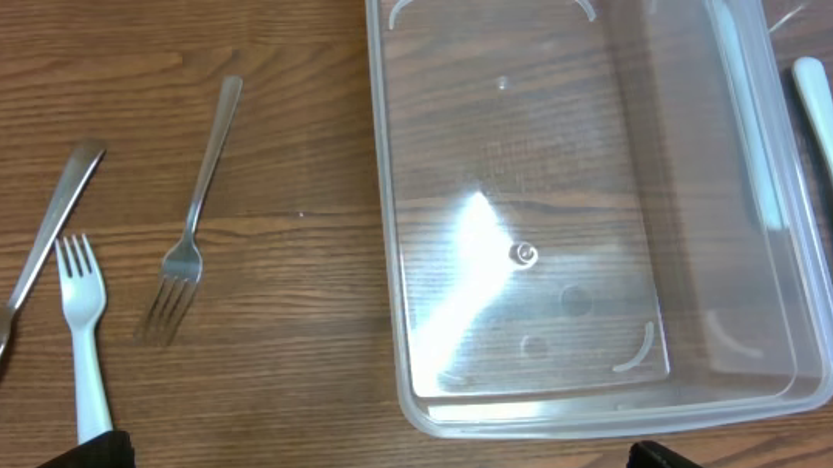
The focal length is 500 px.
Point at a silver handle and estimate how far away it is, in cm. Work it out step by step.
Location: (87, 155)
Endpoints: (14, 288), (95, 140)
Size in pixels = √((95 - 14)² + (288 - 140)²) = 169 px
True size ≈ 10.4 cm
Depth = focal length · true size / size in pixels = 500 · 10.4 / 169 = 30.8 cm
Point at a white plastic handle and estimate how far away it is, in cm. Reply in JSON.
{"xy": [90, 393], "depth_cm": 28.5}
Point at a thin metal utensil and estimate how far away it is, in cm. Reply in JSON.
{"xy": [169, 306], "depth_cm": 30.1}
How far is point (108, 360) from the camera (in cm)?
29.3
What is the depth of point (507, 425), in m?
0.21
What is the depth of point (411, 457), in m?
0.29
